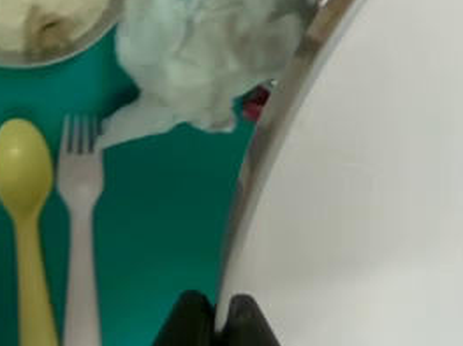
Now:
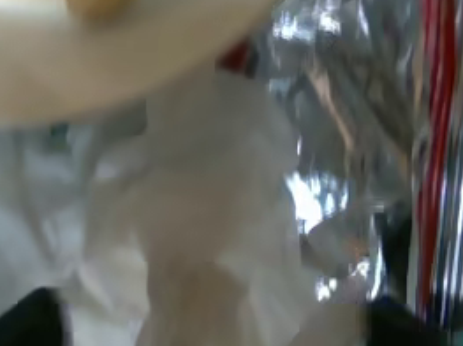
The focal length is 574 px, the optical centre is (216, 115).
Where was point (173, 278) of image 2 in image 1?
[241, 22]
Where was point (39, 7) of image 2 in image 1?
out of view
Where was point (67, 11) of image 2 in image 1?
out of view
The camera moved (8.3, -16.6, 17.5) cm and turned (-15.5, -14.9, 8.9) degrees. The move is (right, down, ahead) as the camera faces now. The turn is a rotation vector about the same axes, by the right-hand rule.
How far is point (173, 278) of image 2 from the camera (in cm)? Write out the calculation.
Match in image 1: (241, 22)
Lens distortion: small
Without the rotation = (241, 22) rotated by (15.5, 14.9, -8.9) degrees = (375, -174)
Shift in y = -174 - 278 = -452 px
Pixels from centre = -174 - 115 = -289 px
Depth = (focal length * move down - pixels from centre * move ahead) / shift = (574 * (-16.6) - (-289) * 17.5) / (-452) = (-9528.4 - (-5057.5)) / (-452) = -4470.9 / (-452) = 9.9 cm
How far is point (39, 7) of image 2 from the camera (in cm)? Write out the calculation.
Match in image 1: out of view, so can't triangulate
Depth ≈ 12.5 cm
